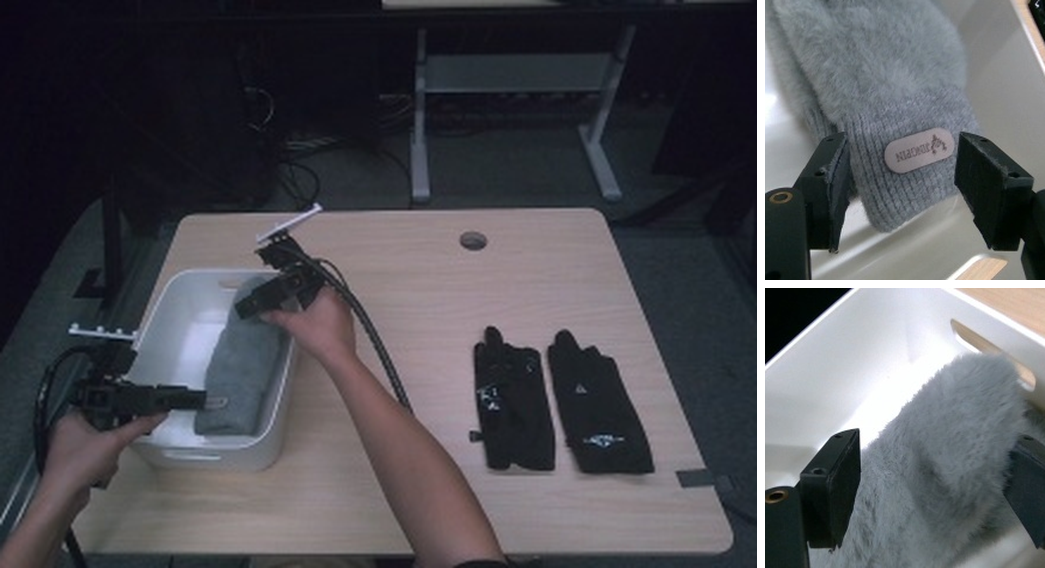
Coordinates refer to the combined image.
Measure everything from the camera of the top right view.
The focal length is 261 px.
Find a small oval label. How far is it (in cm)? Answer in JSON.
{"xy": [920, 152], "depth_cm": 14.1}
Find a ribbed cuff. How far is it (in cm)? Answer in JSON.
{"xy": [909, 172], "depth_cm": 14.0}
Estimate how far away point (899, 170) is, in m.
0.138
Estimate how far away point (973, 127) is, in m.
0.154
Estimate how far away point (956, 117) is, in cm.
15.0
